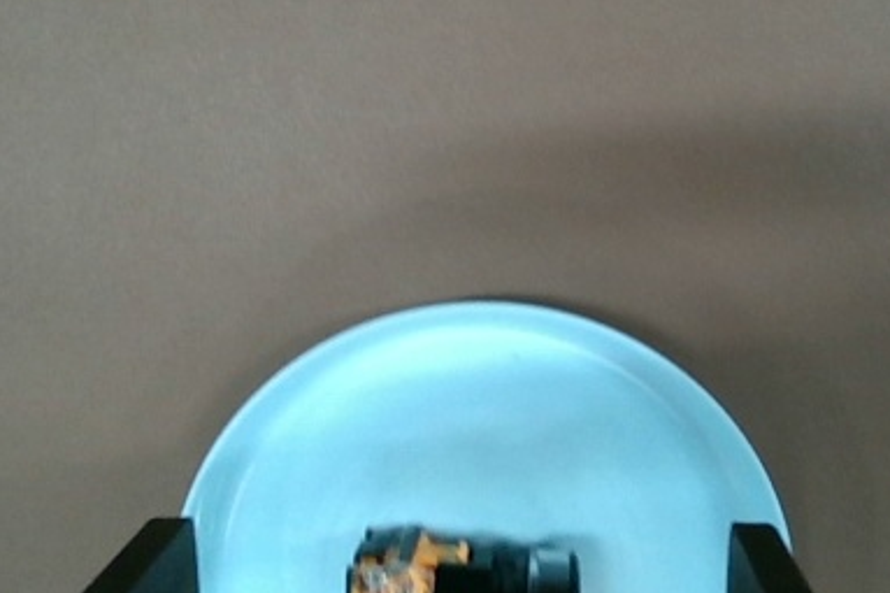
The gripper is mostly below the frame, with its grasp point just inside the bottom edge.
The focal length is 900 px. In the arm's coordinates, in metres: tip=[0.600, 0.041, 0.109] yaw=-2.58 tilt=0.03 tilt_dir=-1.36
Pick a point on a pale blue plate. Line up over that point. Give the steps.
Pale blue plate: pixel (514, 419)
Going straight down, the gripper lands at: (481, 413)
Gap right in the picture ≈ 0.009 m
Gap up in the picture ≈ -0.002 m
Picture right, in the arm's axes = (cos(yaw), sin(yaw)) = (cos(-2.58), sin(-2.58)) = (-0.846, -0.533)
Picture up, in the arm's axes = (-sin(yaw), cos(yaw)) = (0.533, -0.846)
Move = gap right * picture right + gap up * picture up = 0.009 * (-0.846, -0.533) + (-0.002) * (0.533, -0.846) = (-0.009, -0.003) m
Target = tip + move = (0.600, 0.041) + (-0.009, -0.003) = (0.591, 0.038) m
Length of the move = sqrt((-0.009)^2 + (-0.003)^2) = 0.009 m
Already lined up (within 0.02 m)? 0.009 < 0.02, so yes
